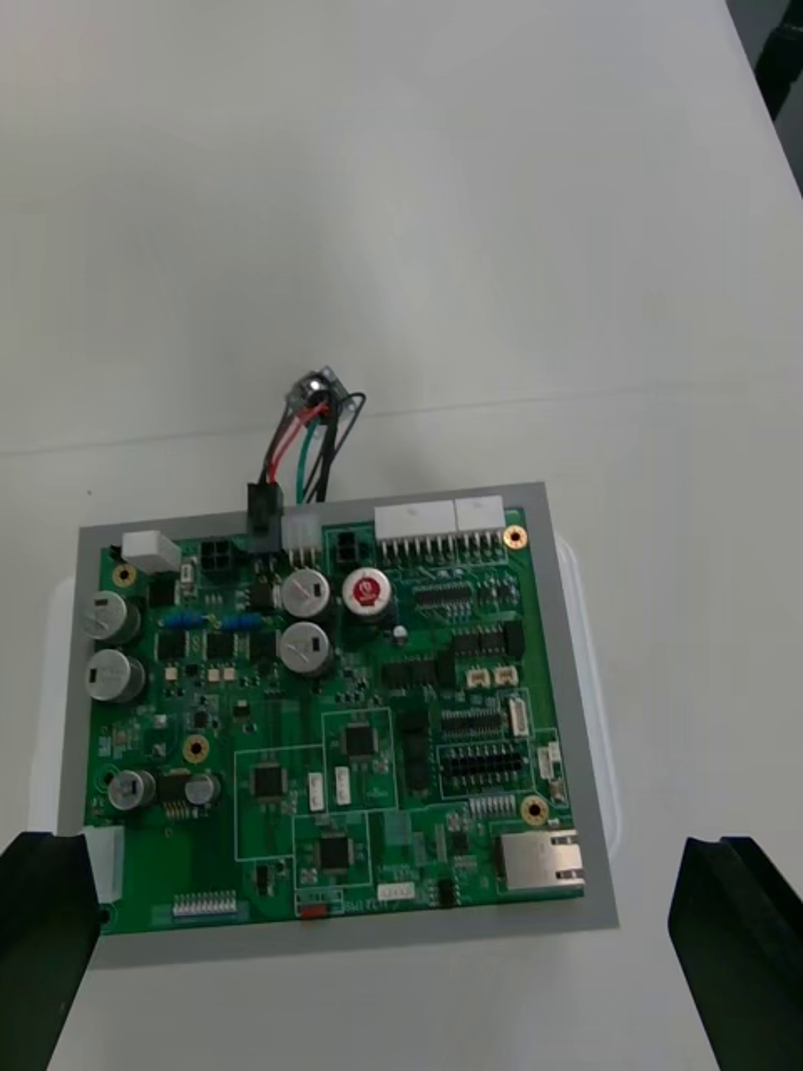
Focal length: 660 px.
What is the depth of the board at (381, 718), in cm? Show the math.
True size ≈ 17.3 cm
Opposite edges: (88, 746), (553, 702)
Size in the image = √((553 - 88)² + (746 - 702)²) = 467 px
Depth = focal length · true size / size in the image = 660 · 17.3 / 467 = 24.4 cm
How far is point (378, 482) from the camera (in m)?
0.424
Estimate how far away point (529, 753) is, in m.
0.234
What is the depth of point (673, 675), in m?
0.371
